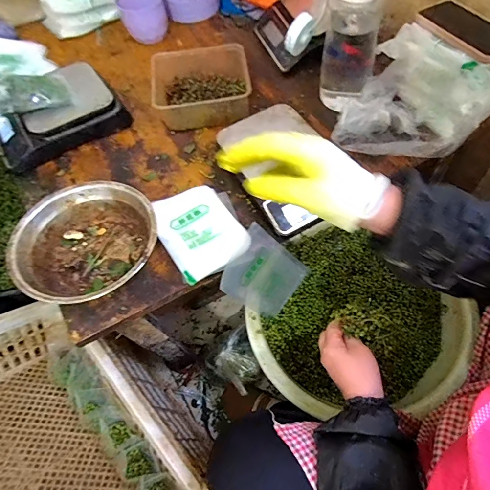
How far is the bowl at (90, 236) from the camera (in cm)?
48.6
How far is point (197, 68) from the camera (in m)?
0.599
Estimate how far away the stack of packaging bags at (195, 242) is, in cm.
52.6
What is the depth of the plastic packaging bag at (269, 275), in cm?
54.5
